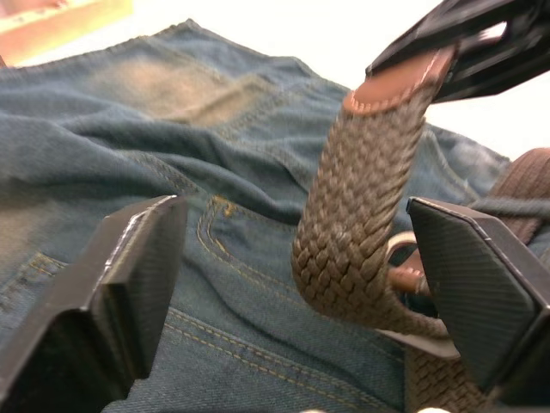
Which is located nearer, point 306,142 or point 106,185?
point 106,185

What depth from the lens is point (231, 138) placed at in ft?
0.968

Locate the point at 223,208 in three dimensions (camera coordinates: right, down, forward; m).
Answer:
(-0.034, 0.001, 0.237)

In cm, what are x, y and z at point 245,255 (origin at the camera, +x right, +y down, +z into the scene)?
(-1.7, 3.0, 21.3)

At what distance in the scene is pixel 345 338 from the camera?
182 mm

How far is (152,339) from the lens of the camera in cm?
7.4

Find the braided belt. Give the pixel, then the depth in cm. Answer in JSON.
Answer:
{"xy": [361, 206], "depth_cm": 10.4}

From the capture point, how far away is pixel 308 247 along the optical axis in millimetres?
111

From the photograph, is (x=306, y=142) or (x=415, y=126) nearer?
(x=415, y=126)

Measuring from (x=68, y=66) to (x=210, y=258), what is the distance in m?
0.315

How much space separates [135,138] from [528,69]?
257 mm

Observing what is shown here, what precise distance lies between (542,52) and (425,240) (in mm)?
101

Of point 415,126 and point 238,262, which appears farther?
point 238,262

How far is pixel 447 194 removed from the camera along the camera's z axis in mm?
255

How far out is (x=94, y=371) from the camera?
60 millimetres

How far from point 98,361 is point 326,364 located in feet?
0.458

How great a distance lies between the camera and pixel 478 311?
7.1 cm

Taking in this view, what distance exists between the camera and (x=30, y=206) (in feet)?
0.765
